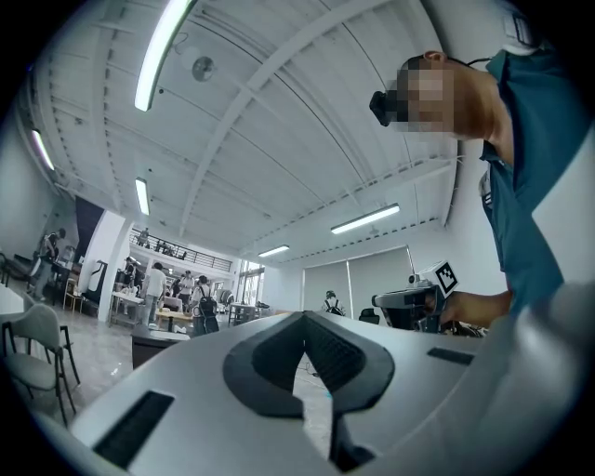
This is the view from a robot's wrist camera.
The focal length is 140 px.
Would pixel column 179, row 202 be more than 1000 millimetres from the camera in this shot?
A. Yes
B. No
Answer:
A
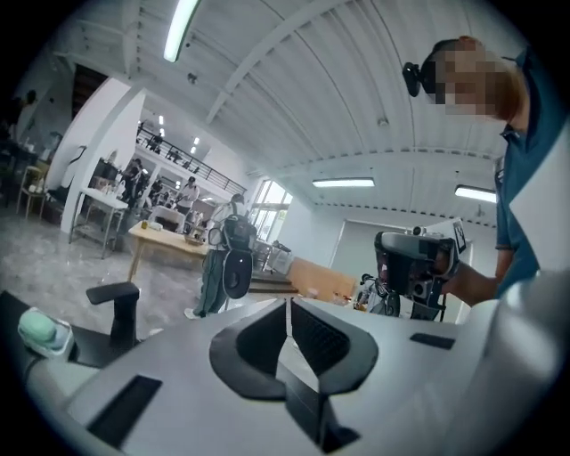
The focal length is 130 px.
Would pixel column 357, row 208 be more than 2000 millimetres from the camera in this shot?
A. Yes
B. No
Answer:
A
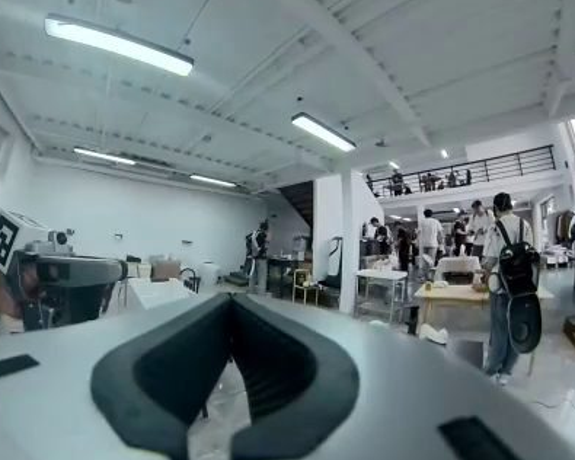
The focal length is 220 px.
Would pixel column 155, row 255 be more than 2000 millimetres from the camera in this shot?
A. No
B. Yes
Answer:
B
